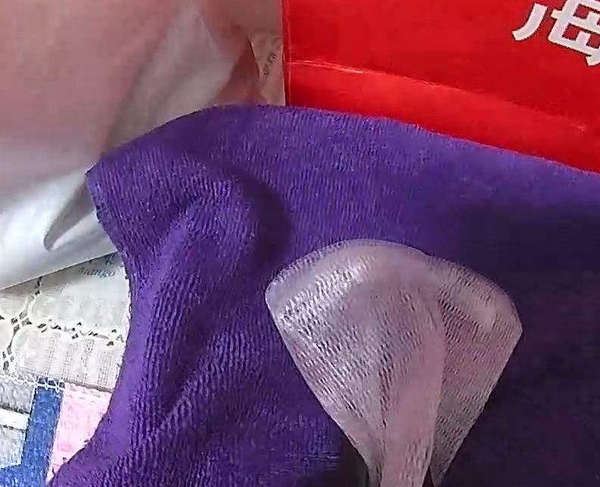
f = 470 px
[request] Please determine whether point (385, 449) is closer to the camera than point (122, 279).
[A] No
[B] Yes
[reply] [B] Yes
[request] how far away is point (122, 279) from point (299, 253)
[A] 12.2cm
[B] 6.8cm
[reply] [B] 6.8cm
[request] From the camera, how far is point (299, 253)?
[A] 13.7cm
[B] 3.6cm
[C] 8.8cm
[D] 5.6cm
[reply] [A] 13.7cm
[request] From this vantage point, how far off is point (185, 292)?
[A] 6.0cm
[B] 11.9cm
[reply] [B] 11.9cm
[request] Depth estimate for point (479, 416), please.
[A] 17.1cm
[B] 12.2cm
[C] 24.0cm
[reply] [B] 12.2cm
